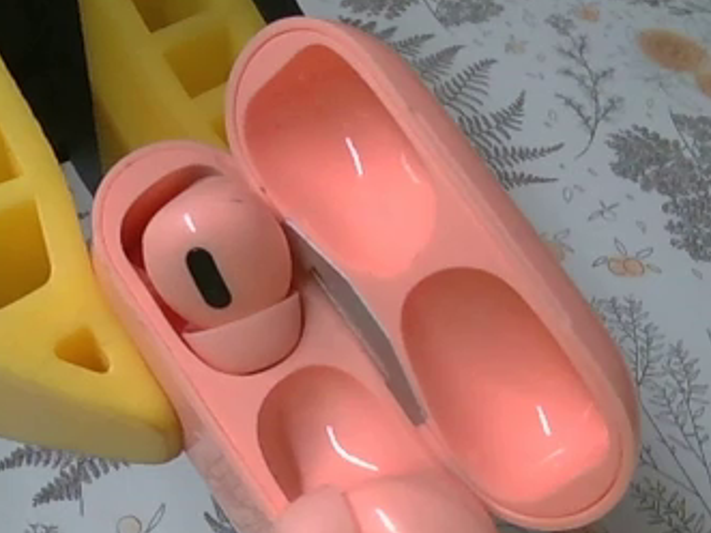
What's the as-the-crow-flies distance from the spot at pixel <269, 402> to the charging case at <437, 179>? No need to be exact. 3 cm
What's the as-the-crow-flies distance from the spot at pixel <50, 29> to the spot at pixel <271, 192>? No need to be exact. 6 cm
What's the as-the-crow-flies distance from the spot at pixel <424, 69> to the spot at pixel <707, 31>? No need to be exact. 19 cm
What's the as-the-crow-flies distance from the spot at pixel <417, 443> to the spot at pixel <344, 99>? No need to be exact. 4 cm
